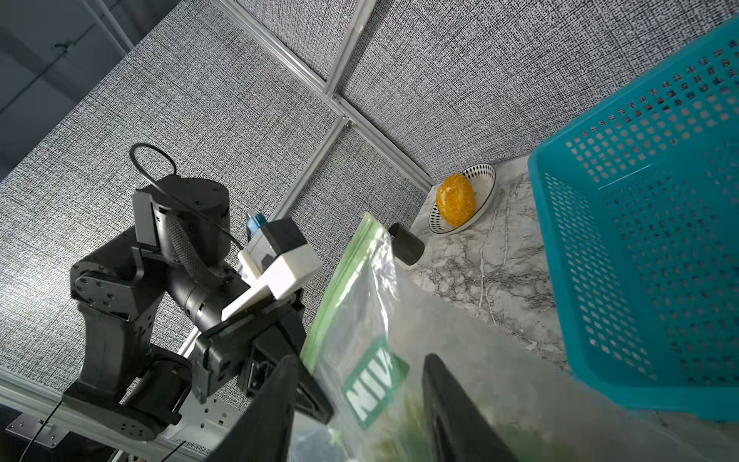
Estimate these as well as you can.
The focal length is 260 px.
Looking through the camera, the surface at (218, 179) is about 771 mm away.
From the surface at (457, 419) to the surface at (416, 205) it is 967 mm.
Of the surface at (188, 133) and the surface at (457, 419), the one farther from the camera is the surface at (188, 133).
